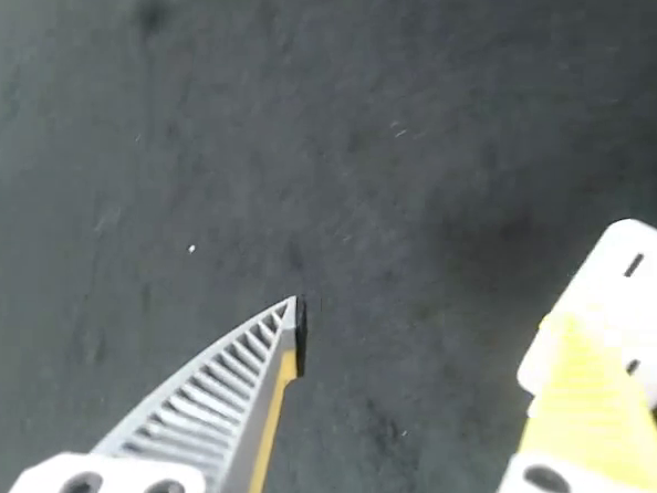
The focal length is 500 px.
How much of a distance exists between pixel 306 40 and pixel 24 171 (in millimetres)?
161

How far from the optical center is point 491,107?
155 mm

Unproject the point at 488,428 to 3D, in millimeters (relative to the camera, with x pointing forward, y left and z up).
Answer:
(157, -49, -56)

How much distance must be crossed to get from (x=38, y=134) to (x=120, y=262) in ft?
0.27

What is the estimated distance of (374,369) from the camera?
170 millimetres

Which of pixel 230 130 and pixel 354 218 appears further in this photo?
pixel 230 130

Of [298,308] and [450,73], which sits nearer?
[298,308]

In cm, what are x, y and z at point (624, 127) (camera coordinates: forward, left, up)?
(14.1, -8.3, 3.3)

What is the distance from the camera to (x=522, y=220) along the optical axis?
0.15 metres

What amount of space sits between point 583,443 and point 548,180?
86 millimetres

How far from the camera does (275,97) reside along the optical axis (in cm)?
18.7

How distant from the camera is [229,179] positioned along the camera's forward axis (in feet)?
0.64

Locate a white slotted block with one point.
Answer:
(638, 296)

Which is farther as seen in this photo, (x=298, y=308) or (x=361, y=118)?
(x=361, y=118)

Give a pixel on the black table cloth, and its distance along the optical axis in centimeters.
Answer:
[316,143], 17.9 centimeters

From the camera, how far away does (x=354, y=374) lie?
173 millimetres

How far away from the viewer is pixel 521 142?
152 millimetres

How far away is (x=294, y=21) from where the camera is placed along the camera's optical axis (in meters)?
0.18

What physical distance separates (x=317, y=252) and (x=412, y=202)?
0.04m
